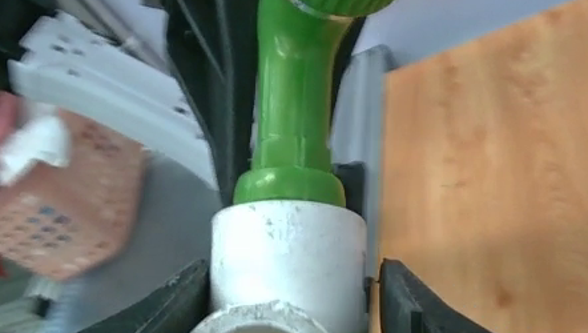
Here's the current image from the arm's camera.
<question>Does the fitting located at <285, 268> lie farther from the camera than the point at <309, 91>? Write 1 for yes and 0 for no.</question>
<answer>0</answer>
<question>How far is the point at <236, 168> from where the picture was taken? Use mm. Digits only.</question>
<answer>170</answer>
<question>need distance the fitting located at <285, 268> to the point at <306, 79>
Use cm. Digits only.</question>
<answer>5.0</answer>
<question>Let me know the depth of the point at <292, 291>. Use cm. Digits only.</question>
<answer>12.3</answer>
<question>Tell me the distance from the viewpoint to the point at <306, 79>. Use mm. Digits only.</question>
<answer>146</answer>
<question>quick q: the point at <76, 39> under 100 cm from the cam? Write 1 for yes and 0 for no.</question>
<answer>1</answer>
